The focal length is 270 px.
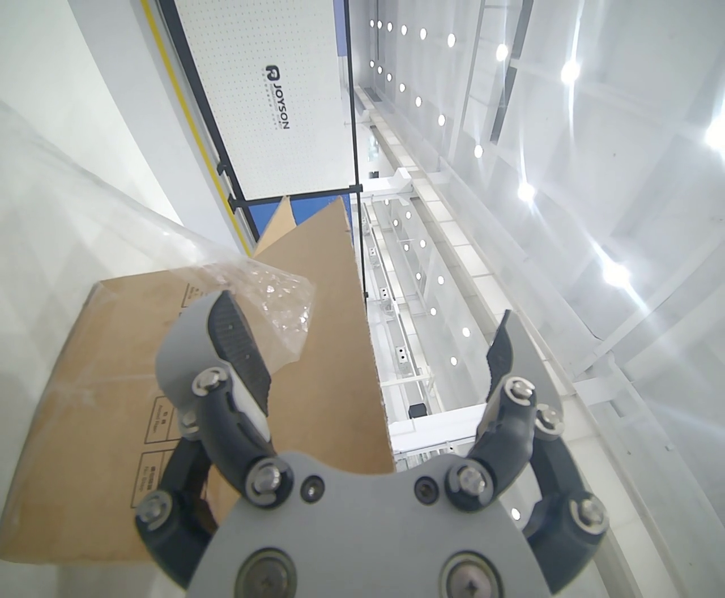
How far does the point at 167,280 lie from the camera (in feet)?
0.86

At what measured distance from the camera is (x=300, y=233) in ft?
0.81

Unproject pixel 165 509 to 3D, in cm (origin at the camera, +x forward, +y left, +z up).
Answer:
(6.5, 5.3, -5.4)

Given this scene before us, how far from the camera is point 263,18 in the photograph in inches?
59.05

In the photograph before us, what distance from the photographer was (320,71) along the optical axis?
5.764 feet

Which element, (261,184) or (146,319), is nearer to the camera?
(146,319)

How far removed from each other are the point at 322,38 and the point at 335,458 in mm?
2301

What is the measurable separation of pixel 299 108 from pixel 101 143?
2016mm

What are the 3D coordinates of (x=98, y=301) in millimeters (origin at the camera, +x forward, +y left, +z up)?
(251, 266, -3)

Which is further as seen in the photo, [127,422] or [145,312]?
[145,312]

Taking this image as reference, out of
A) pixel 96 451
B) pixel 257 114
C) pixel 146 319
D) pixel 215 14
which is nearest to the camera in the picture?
pixel 96 451

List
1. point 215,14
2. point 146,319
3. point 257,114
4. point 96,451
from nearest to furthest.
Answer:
point 96,451
point 146,319
point 215,14
point 257,114

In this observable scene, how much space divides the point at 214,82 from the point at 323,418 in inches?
93.47

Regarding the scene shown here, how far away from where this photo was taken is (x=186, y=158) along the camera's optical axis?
1.66 metres

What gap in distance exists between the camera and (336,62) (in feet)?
5.69

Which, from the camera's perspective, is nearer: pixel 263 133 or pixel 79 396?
pixel 79 396

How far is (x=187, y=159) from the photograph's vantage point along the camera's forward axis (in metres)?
1.67

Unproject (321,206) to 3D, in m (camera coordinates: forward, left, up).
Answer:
(2.490, 0.438, 0.856)

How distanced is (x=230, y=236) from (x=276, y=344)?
240.0 centimetres

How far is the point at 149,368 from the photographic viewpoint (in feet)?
0.68

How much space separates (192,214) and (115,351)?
181.5 cm

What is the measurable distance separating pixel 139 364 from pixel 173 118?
199.8cm

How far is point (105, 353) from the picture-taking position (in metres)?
0.22
